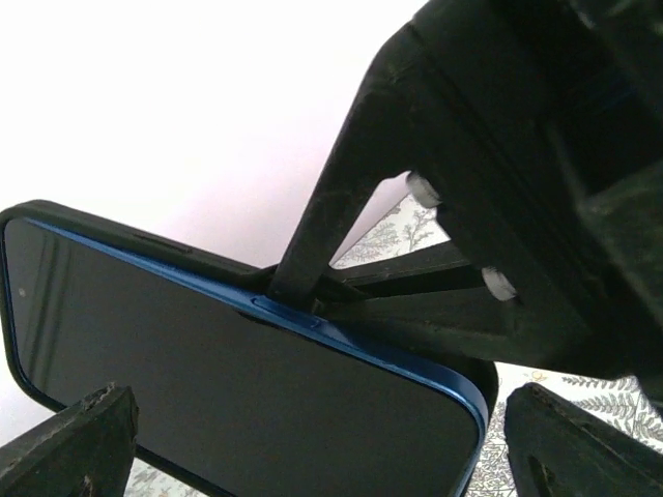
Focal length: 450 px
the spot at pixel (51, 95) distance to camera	11.8 in
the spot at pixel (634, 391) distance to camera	13.9 in
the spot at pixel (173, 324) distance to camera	4.8 in
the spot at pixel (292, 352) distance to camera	4.4 in
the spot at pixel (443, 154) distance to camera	2.5 in
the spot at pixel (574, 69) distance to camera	2.1 in
